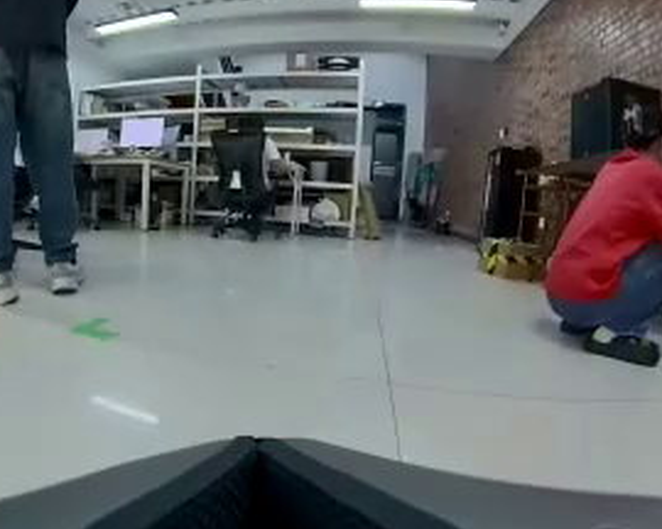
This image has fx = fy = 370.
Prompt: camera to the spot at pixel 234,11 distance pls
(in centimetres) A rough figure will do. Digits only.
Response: 413

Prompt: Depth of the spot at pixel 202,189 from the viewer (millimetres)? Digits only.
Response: 4621

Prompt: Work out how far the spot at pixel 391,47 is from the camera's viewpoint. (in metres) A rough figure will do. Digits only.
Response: 4.67

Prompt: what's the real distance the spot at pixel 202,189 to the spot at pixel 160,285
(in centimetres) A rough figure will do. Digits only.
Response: 345

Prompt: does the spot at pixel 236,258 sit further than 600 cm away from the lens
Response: No.

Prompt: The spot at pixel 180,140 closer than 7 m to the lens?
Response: Yes.

